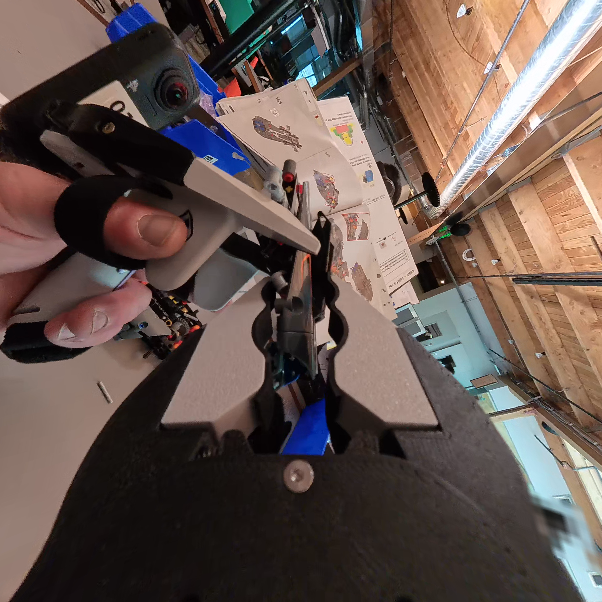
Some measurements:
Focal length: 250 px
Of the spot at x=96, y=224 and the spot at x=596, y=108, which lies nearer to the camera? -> The spot at x=96, y=224 is closer.
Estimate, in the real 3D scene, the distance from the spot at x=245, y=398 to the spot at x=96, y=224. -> About 3.6 inches.
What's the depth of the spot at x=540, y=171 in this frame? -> 135.6 inches.
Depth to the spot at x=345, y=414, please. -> I'd say 2.8 inches.
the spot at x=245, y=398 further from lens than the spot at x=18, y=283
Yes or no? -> no
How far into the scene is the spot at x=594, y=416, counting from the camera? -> It's 164.0 inches away.
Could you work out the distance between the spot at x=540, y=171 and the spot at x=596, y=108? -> Estimated: 75.1 inches.
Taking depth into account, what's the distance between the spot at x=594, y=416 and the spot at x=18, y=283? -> Somewhere around 263.6 inches.
